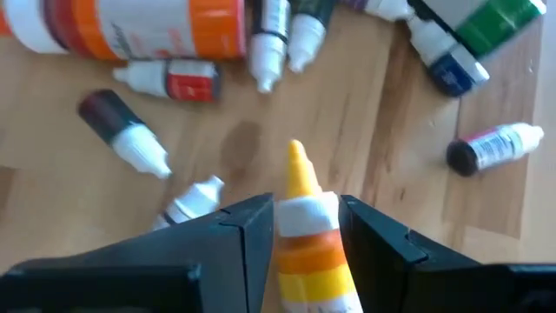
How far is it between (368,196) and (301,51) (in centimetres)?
8.0

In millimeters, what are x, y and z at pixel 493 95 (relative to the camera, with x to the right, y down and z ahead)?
(119, -34, 159)

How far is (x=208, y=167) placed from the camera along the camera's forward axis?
141mm

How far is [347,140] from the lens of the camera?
14.8 cm

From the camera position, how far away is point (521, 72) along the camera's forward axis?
0.16 metres

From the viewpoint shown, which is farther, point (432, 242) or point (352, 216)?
point (352, 216)

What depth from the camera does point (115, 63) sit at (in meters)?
0.15

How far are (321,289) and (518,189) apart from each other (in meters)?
0.12

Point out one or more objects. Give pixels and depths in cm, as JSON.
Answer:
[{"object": "yellow-orange bottle", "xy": [303, 239], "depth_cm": 11.1}]

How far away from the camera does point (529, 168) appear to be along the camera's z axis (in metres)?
0.15

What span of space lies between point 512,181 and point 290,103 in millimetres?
128

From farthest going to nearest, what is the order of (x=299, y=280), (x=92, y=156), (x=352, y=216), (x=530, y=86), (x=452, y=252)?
(x=530, y=86) > (x=92, y=156) > (x=299, y=280) > (x=352, y=216) > (x=452, y=252)

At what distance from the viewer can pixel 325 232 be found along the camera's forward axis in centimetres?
11.0

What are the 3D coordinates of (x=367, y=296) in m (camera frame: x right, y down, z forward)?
(0.024, 0.040, 0.080)

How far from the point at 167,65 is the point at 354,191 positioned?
0.11 metres

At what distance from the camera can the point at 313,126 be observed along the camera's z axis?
0.15m

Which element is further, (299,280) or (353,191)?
(353,191)

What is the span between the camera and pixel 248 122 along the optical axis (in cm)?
14.6
